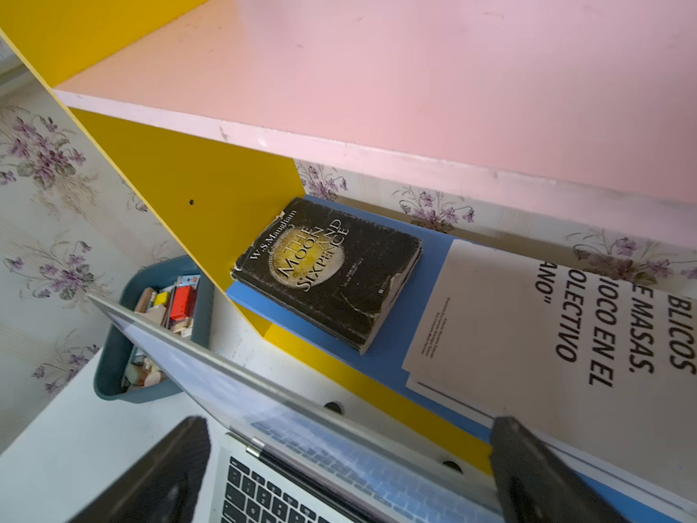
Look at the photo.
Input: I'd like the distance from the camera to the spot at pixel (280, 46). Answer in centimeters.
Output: ~18.7 centimeters
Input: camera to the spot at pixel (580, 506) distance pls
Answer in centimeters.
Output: ~6.7 centimeters
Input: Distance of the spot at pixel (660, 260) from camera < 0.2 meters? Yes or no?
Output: no
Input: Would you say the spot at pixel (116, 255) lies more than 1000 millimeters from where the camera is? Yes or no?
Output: no
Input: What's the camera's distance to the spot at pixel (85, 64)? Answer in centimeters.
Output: ~23.9 centimeters
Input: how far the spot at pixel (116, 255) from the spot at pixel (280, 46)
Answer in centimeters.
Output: ~63.4 centimeters
